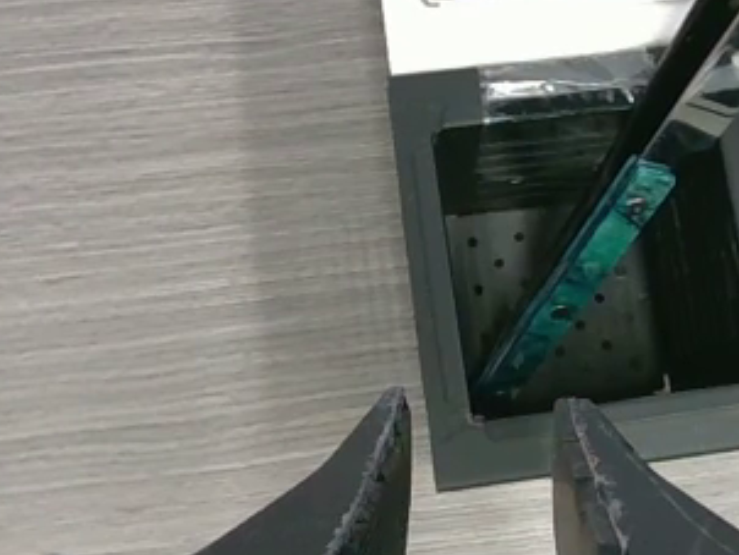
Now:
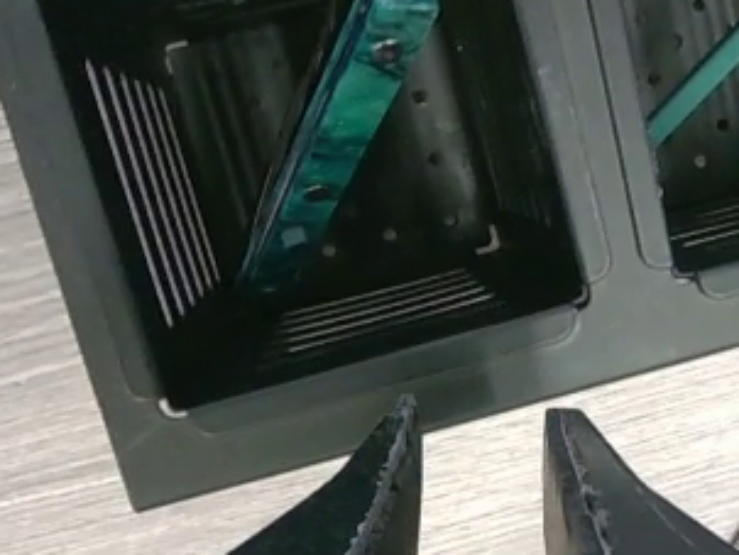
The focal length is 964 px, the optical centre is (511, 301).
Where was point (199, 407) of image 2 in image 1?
[491, 420]
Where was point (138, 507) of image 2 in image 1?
[440, 488]
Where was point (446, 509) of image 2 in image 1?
out of view
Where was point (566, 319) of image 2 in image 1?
out of view
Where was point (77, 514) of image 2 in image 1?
out of view
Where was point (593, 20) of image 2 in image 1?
out of view
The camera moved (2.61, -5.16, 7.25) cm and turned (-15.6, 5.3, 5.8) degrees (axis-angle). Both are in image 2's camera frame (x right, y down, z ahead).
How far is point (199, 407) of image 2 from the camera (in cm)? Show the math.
Same point in image 1: (491, 420)
Lens distortion: small
Without the rotation = (491, 420) rotated by (15.6, -5.3, -5.8) degrees = (400, 162)
Disparity in y = 162 − 407 = -245 px
Pixels from centre = 162 − 301 = -139 px
Depth = (focal length × move down − pixels from centre × move ahead) / disparity = (964 × (-5.16) − (-139) × 7.25) / (-245) = (-4974.24 − (-1007.75)) / (-245) = -3966.49 / (-245) = 16.2 cm
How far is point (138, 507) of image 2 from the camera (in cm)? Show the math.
Same point in image 1: (440, 488)
Lens distortion: small
Without the rotation = (440, 488) rotated by (15.6, -5.3, -5.8) degrees = (357, 235)
Disparity in y = 235 − 507 = -272 px
Pixels from centre = 235 − 301 = -66 px
Depth = (focal length × move down − pixels from centre × move ahead) / disparity = (964 × (-5.16) − (-66) × 7.25) / (-272) = (-4974.24 − (-478.5)) / (-272) = -4495.74 / (-272) = 16.5 cm
